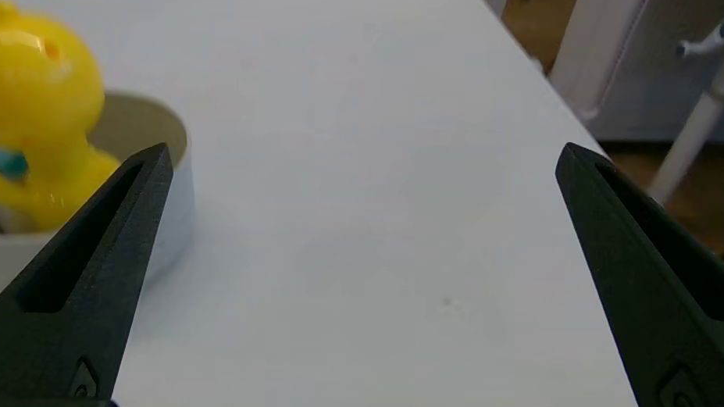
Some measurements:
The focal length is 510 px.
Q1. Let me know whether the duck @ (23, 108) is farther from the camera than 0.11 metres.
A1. yep

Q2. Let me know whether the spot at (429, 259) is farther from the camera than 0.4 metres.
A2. nope

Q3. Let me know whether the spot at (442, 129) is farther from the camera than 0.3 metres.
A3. yep

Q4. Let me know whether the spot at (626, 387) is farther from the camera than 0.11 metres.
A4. yep

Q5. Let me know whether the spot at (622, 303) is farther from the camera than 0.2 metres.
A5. nope

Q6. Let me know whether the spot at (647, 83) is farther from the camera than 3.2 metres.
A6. nope

